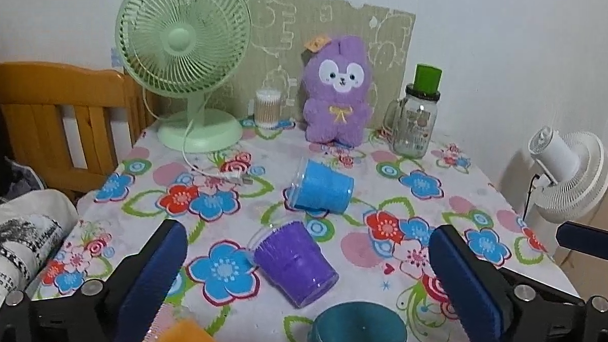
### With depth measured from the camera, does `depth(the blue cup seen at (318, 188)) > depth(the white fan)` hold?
No.

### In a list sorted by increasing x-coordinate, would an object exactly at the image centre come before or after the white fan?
Before.

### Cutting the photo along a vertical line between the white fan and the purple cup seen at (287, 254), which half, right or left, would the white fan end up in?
Right.

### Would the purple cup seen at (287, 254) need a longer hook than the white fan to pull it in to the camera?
No.

